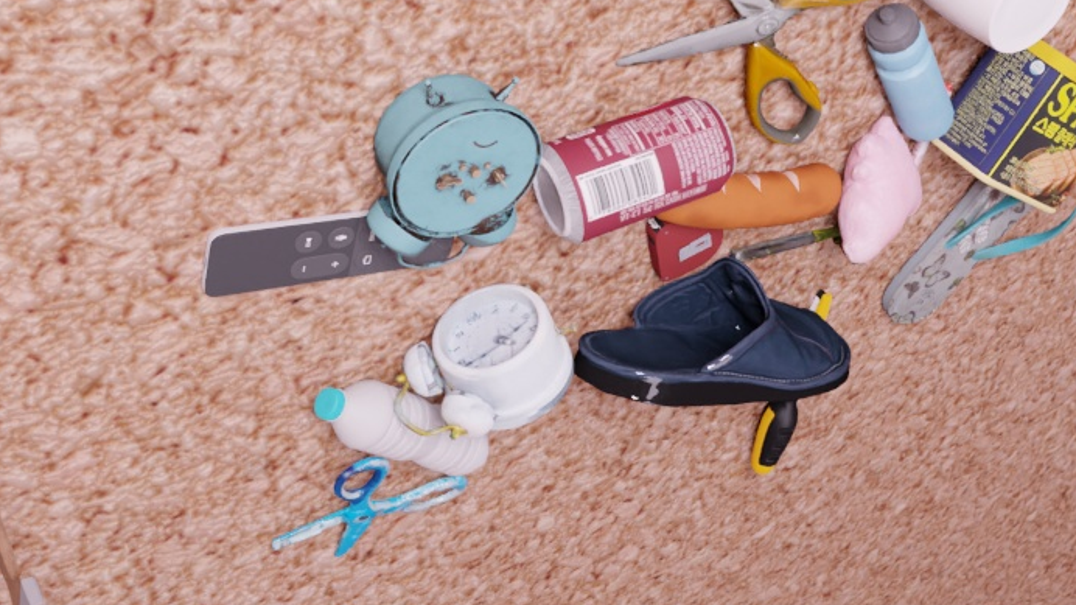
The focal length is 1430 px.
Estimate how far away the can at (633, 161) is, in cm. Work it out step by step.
Opposite edges: (538, 201), (730, 134)
Real size across the view ≈ 12.3 cm
Apparent size = √((730 − 538)² + (201 − 134)²) = 203 px
Depth = focal length × real size ÷ apparent size = 1430 × 12.3 ÷ 203 = 86.6 cm
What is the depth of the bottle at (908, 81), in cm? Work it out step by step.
Opposite edges: (881, 5), (935, 138)
Real size across the view ≈ 9.8 cm
Apparent size = √((935 − 881)² + (138 − 5)²) = 144 px
Depth = focal length × real size ÷ apparent size = 1430 × 9.8 ÷ 144 = 97.3 cm
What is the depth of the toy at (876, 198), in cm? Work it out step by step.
Opposite edges: (882, 114), (867, 262)
Real size across the view ≈ 10.7 cm
Apparent size = √((882 − 867)² + (262 − 114)²) = 149 px
Depth = focal length × real size ÷ apparent size = 1430 × 10.7 ÷ 149 = 102.7 cm
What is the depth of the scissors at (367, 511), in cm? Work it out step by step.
Opposite edges: (272, 547), (466, 480)
Real size across the view ≈ 13.8 cm
Apparent size = √((466 − 272)² + (547 − 480)²) = 205 px
Depth = focal length × real size ÷ apparent size = 1430 × 13.8 ÷ 205 = 96.3 cm
